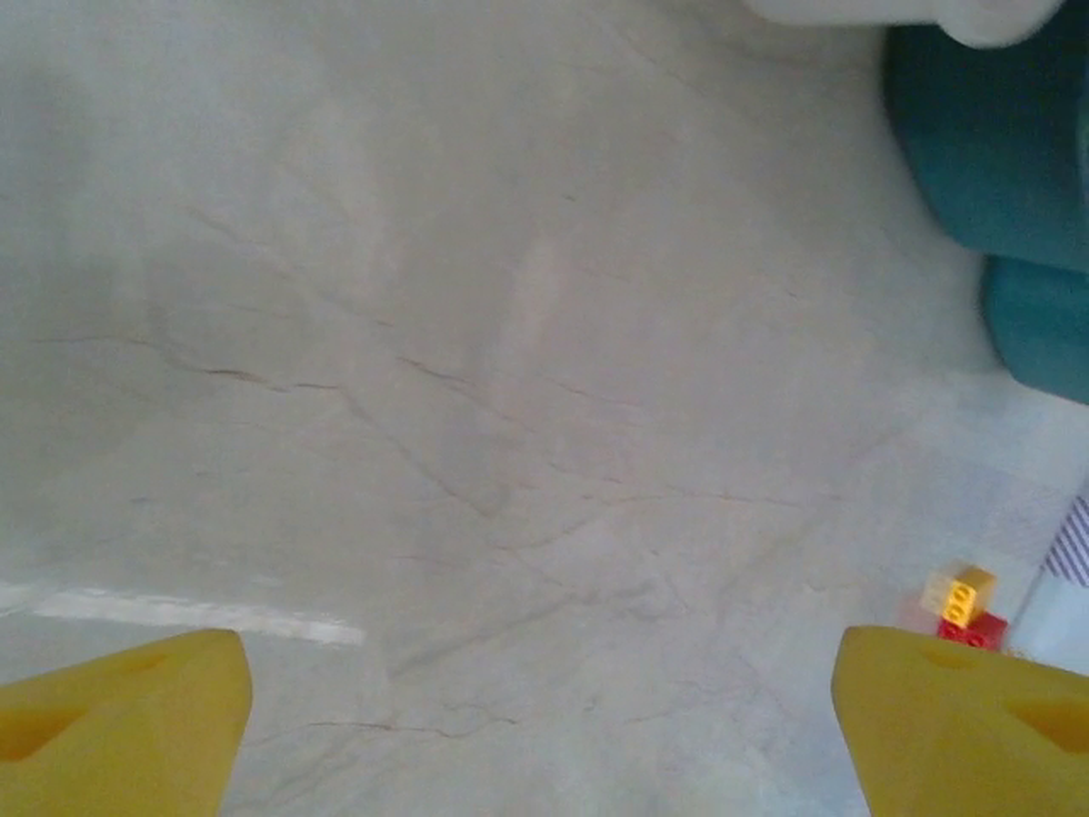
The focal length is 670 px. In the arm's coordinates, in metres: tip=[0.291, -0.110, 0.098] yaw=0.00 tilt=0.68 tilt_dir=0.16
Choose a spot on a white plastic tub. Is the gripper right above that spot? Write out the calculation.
White plastic tub: pixel (977, 26)
Where the gripper would land: (314, 471)
Gap right in the picture ≈ 0.144 m
Gap up in the picture ≈ 0.095 m
Picture right, in the arm's axes = (cos(yaw), sin(yaw)) = (cos(0.00), sin(0.00)) = (1.000, 0.000)
Picture up, in the arm's axes = (-sin(yaw), cos(yaw)) = (0.000, 1.000)
Move = gap right × picture right + gap up × picture up = 0.144 × (1.000, 0.000) + 0.095 × (0.000, 1.000) = (0.144, 0.095) m
New position = tip + move = (0.291, -0.110) + (0.144, 0.095) = (0.435, -0.015) m
Distance to move = √(0.144² + 0.095²) = 0.173 m
Lined up (within 0.02 m)? 0.173 ≥ 0.02, so no
